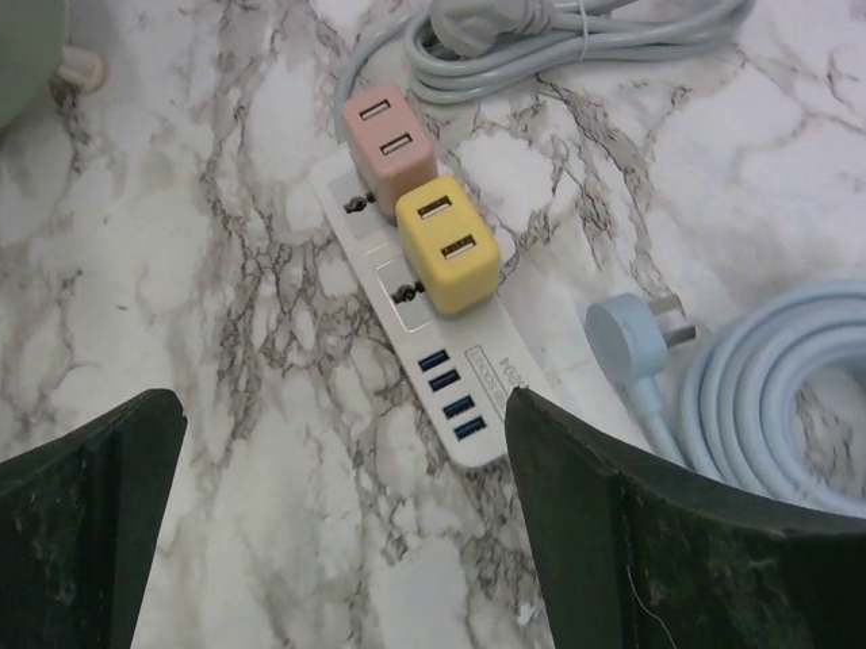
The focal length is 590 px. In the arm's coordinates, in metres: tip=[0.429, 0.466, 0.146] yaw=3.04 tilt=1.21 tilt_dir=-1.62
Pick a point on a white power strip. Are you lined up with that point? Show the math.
White power strip: at (466, 358)
Going straight down, the gripper lands at: (386, 457)
Gap right in the picture ≈ 0.038 m
Gap up in the picture ≈ 0.035 m
Picture right, in the arm's axes = (cos(yaw), sin(yaw)) = (cos(3.04), sin(3.04)) = (-0.995, 0.101)
Picture up, in the arm's axes = (-sin(yaw), cos(yaw)) = (-0.101, -0.995)
Move = gap right · picture right + gap up · picture up = 0.038 · (-0.995, 0.101) + 0.035 · (-0.101, -0.995) = (-0.041, -0.031) m
New position = tip + move = (0.429, 0.466) + (-0.041, -0.031) = (0.388, 0.435) m
Length of the move = √((-0.041)² + (-0.031)²) = 0.051 m
Lined up (within 0.02 m)? 0.051 ≥ 0.02, so no
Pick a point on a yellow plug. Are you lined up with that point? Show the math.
Yellow plug: at (447, 237)
Going straight down, the gripper lands at: (386, 457)
Gap right in the picture ≈ 0.031 m
Gap up in the picture ≈ 0.068 m
Picture right, in the arm's axes = (cos(yaw), sin(yaw)) = (cos(3.04), sin(3.04)) = (-0.995, 0.101)
Picture up, in the arm's axes = (-sin(yaw), cos(yaw)) = (-0.101, -0.995)
Move = gap right · picture right + gap up · picture up = 0.031 · (-0.995, 0.101) + 0.068 · (-0.101, -0.995) = (-0.038, -0.065) m
New position = tip + move = (0.429, 0.466) + (-0.038, -0.065) = (0.391, 0.401) m
Length of the move = √((-0.038)² + (-0.065)²) = 0.075 m
Lined up (within 0.02 m)? 0.075 ≥ 0.02, so no
